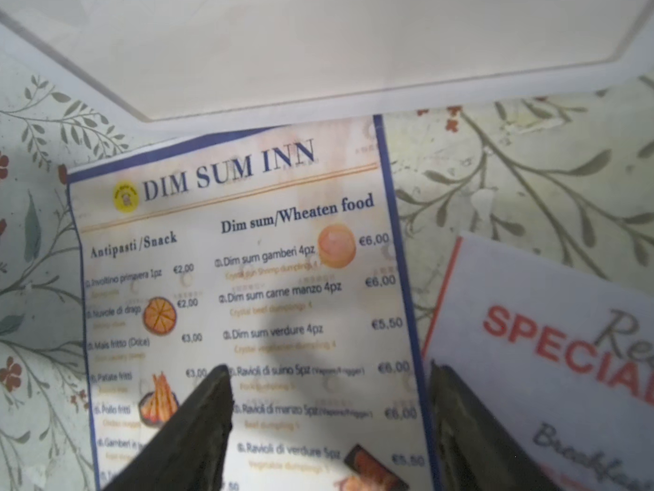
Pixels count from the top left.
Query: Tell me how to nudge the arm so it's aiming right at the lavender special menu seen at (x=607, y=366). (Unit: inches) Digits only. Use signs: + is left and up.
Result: [-2.8, 0.5]
